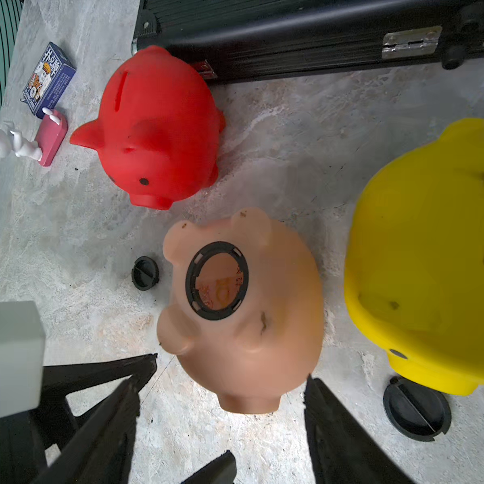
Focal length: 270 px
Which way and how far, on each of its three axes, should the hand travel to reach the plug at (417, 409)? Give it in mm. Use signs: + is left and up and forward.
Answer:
[-136, -90, 55]
